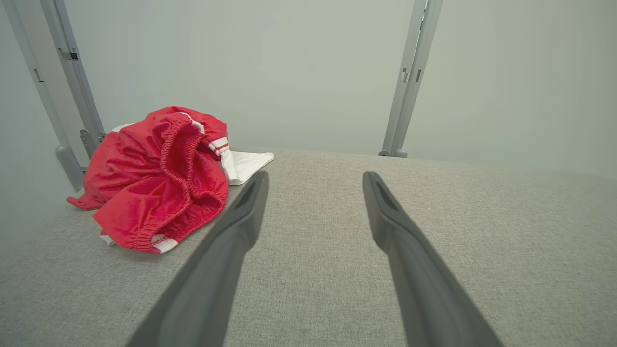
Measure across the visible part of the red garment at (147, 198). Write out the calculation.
Real size ≈ 18.9 cm
Endpoints: (120, 245), (199, 112)
Apparent size = √((199 - 120)² + (245 - 112)²) = 155 px
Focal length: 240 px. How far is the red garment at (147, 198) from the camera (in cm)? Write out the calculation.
Depth = focal length · real size / apparent size = 240 · 18.9 / 155 = 29.3 cm
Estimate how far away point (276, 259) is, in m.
0.237
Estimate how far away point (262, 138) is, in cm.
79.7
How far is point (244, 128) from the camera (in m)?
0.781
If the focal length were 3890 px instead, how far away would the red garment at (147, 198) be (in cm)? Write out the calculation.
Depth = focal length · real size / apparent size = 3890 · 18.9 / 155 = 474.3 cm
